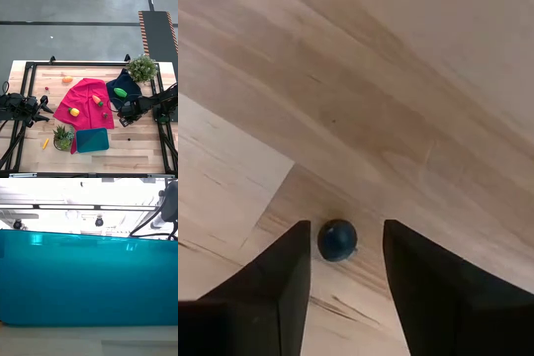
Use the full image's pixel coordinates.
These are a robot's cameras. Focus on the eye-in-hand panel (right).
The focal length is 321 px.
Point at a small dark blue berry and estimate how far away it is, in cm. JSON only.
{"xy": [337, 239], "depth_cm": 11.8}
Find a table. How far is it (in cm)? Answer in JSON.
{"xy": [473, 118], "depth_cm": 10.7}
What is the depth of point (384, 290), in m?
0.139
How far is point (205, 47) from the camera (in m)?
0.101
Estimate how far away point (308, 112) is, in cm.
10.9
